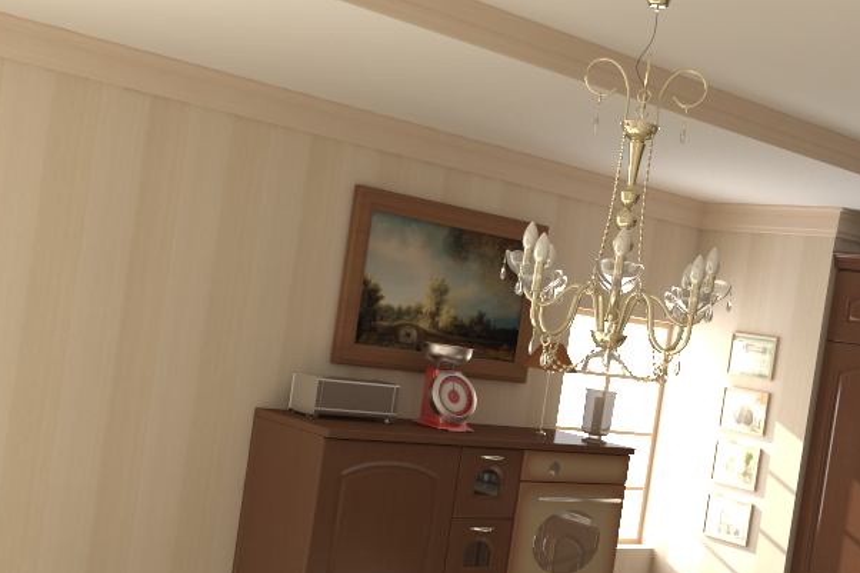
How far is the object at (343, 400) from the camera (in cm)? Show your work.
Endpoints: (290, 392), (397, 404)
True size ≈ 40.1 cm
Apparent size = √((397 − 290)² + (404 − 392)²) = 108 px
Focal length ≈ 1270 px
Depth = focal length × true size / apparent size = 1270 × 40.1 / 108 = 471.5 cm
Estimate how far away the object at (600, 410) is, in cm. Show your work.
Endpoints: (601, 389), (594, 439)
True size ≈ 21.3 cm
Apparent size = √((601 − 594)² + (439 − 389)²) = 50 px
Depth = focal length × true size / apparent size = 1270 × 21.3 / 50 = 541.0 cm
